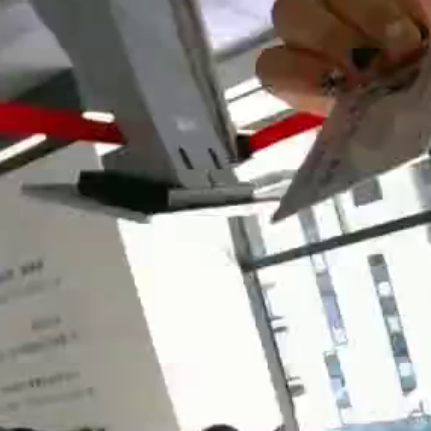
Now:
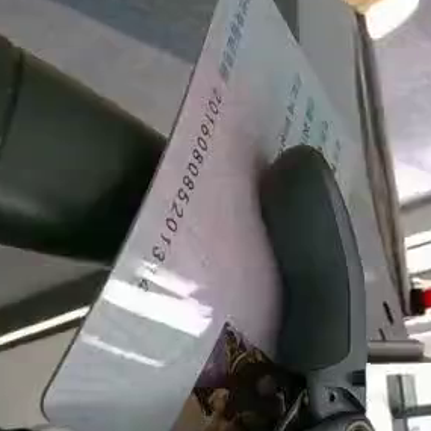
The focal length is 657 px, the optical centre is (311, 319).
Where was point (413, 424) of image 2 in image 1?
[266, 278]
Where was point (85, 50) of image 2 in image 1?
out of view
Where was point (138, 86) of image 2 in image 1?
out of view
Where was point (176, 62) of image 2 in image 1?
out of view
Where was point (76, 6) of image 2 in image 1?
out of view
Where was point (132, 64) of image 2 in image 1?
out of view
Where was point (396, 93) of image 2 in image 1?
out of view
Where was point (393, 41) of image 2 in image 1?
out of view
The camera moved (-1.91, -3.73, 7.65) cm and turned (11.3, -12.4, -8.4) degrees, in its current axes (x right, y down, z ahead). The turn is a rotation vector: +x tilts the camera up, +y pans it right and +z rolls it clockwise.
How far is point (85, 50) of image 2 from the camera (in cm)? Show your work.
Match in image 1: out of view, so can't triangulate
Estimated depth ≈ 190.8 cm
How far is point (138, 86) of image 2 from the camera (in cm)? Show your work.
Match in image 1: out of view, so can't triangulate
Estimated depth ≈ 214.1 cm
